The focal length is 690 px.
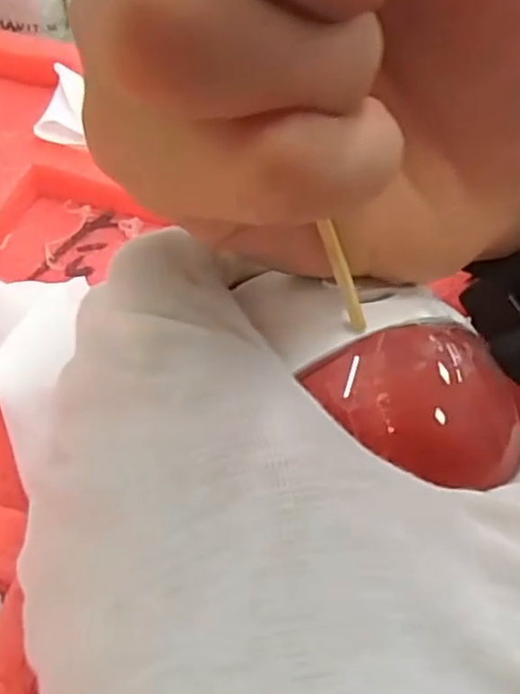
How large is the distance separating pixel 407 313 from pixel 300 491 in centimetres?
5.0

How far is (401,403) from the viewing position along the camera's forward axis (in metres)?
0.148

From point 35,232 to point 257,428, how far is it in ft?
0.569

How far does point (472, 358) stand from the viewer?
15.3 centimetres

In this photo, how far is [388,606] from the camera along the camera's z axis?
0.321 feet

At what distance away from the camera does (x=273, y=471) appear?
9.8cm

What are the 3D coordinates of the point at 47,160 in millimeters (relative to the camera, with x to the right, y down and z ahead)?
(-79, -69, 246)

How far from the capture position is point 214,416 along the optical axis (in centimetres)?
10.3

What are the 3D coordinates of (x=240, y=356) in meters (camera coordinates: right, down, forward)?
(-0.004, 0.001, 0.111)

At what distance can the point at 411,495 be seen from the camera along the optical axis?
0.372 ft

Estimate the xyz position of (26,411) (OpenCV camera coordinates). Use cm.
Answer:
(-5.8, 1.6, 16.6)

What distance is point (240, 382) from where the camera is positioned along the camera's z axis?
0.107 m

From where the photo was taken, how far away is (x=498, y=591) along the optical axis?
112 millimetres

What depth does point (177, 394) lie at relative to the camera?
10.6 centimetres
